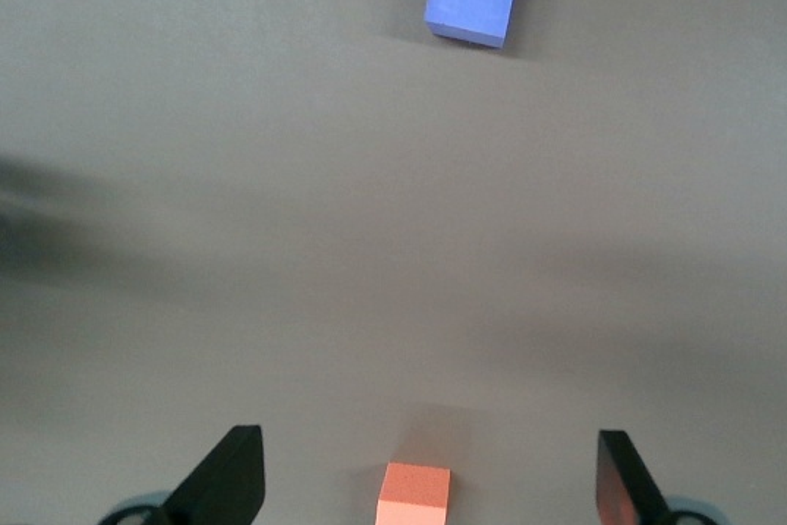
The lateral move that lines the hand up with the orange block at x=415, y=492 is 0.038 m left.
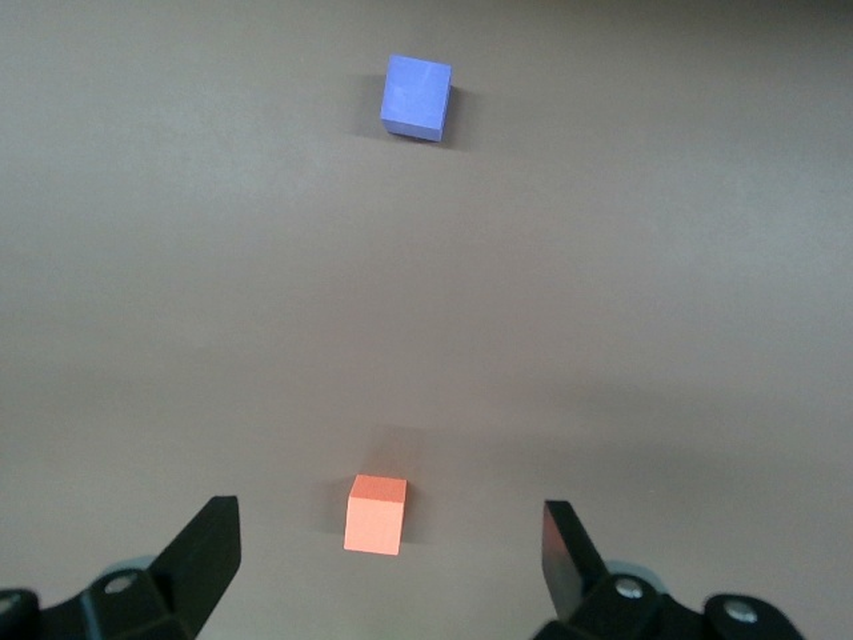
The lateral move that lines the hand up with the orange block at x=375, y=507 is 0.045 m left.
